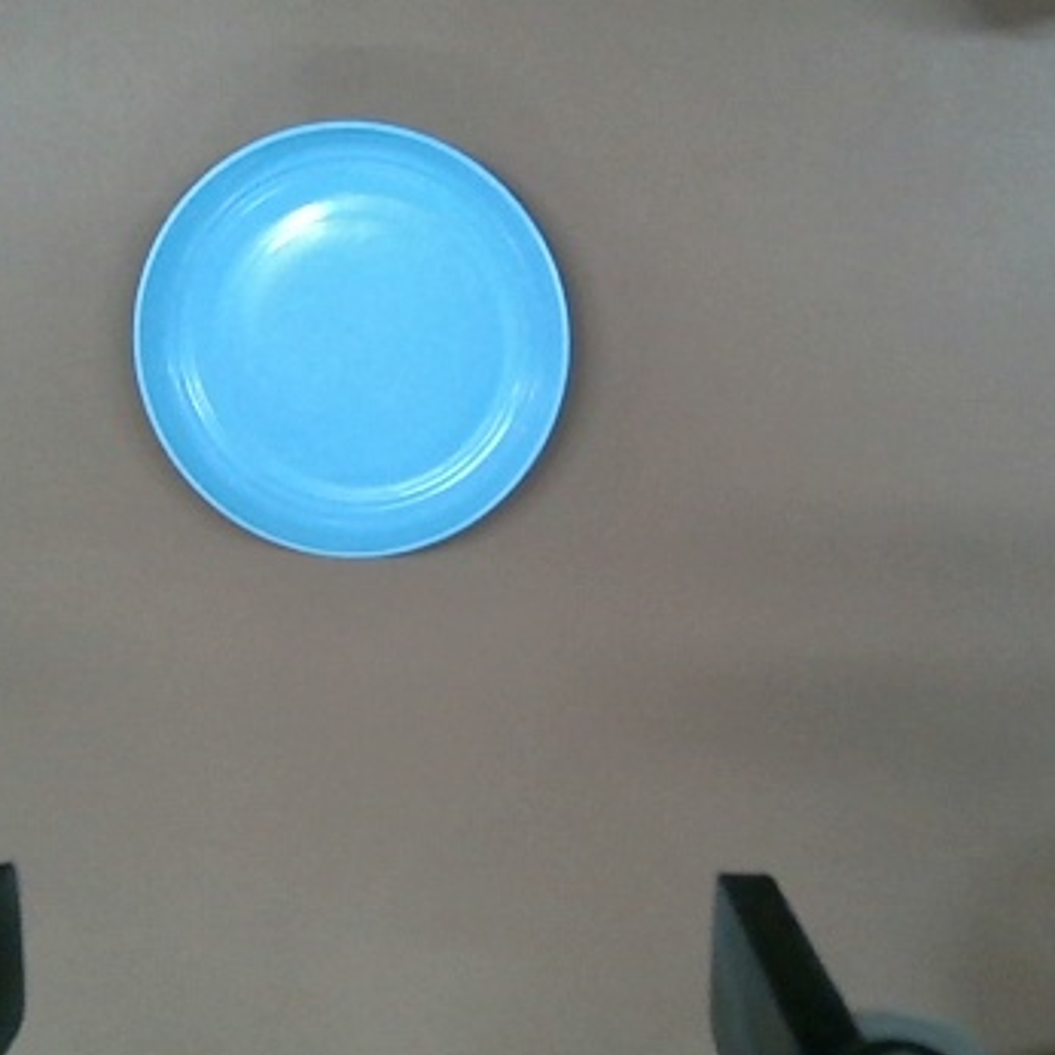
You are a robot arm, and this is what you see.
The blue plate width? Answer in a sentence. The span of the blue plate from edge to edge is 199 mm.
